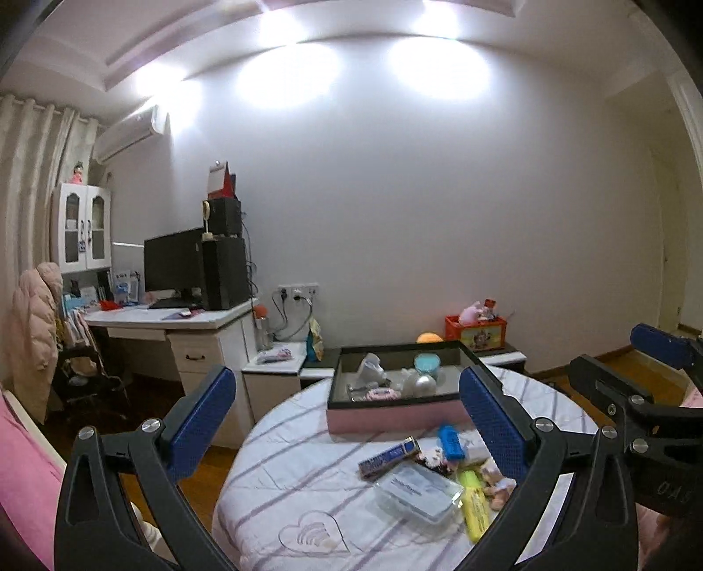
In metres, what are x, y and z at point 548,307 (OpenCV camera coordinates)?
(1.372, 0.121, 1.447)

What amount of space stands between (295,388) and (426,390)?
0.936m

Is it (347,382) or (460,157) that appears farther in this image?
(460,157)

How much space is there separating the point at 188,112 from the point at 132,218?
0.922 meters

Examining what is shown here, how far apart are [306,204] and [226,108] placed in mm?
955

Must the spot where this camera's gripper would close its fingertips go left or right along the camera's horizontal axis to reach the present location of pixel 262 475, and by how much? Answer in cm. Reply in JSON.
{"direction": "left", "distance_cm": 10.4}

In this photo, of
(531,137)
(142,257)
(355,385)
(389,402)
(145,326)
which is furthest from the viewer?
(142,257)

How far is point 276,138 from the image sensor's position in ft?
4.674

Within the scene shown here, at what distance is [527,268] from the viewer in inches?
56.21

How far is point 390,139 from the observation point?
1.382 metres

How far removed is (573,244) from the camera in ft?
4.497

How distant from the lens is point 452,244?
1447 millimetres

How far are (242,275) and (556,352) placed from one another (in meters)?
2.167

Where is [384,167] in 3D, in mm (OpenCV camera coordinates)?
(226, -690, 1411)

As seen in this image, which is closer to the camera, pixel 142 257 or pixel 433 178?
pixel 433 178

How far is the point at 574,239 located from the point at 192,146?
107.63 inches

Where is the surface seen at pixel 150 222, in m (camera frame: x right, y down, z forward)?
(-1.427, -0.493, 1.568)

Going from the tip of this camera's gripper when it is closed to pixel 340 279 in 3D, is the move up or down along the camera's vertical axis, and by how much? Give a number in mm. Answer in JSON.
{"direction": "up", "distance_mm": 89}

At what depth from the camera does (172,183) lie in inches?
59.61

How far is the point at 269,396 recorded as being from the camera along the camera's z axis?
124.4 centimetres

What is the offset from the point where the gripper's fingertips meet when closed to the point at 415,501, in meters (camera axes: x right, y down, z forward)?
(0.070, 0.173, 0.068)

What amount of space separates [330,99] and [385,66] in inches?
17.97

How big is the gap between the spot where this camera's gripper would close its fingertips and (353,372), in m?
0.471

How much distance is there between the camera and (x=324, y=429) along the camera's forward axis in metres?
0.381

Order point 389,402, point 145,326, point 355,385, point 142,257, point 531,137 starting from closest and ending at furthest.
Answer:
point 389,402, point 355,385, point 145,326, point 531,137, point 142,257

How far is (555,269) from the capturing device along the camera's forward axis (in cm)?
141.0

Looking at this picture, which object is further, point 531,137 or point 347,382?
point 531,137
